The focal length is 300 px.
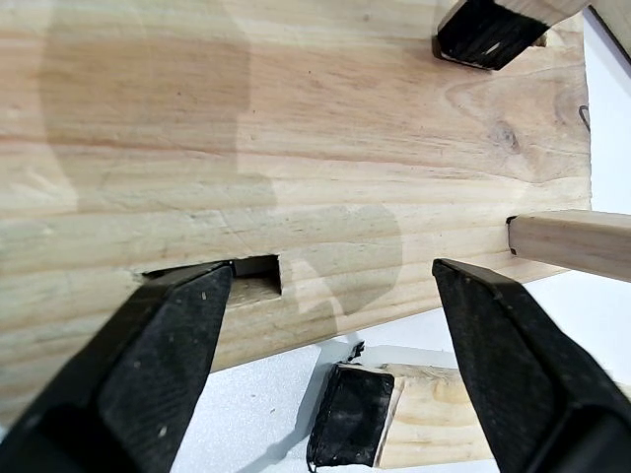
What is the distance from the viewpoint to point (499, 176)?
5.51 inches

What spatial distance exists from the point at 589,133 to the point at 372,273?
16.2cm

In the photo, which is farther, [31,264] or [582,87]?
[582,87]

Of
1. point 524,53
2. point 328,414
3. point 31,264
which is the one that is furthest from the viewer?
point 524,53

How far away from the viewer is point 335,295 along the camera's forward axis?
0.116m

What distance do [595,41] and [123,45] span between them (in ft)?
0.836

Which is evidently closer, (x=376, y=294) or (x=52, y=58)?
(x=52, y=58)

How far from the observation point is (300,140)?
0.105 metres

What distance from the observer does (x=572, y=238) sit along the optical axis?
126 millimetres

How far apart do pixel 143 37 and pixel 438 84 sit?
0.112 m

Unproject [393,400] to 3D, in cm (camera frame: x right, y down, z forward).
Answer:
(2.6, 5.5, 11.1)

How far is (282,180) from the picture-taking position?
103mm

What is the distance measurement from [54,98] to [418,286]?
0.137 meters

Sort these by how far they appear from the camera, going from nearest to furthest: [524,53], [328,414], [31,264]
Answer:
[31,264] → [328,414] → [524,53]

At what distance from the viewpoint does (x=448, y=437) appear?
0.384ft

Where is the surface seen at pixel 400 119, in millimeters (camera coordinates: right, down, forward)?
(31, -53, 120)

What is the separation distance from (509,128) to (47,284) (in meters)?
0.192

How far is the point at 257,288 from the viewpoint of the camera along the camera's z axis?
108mm

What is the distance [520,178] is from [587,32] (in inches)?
4.82

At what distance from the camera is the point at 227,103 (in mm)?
96

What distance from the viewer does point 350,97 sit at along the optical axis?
112 millimetres

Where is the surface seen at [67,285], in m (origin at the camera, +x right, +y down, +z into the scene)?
(-0.070, 0.009, 0.082)

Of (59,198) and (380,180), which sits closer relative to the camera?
(59,198)
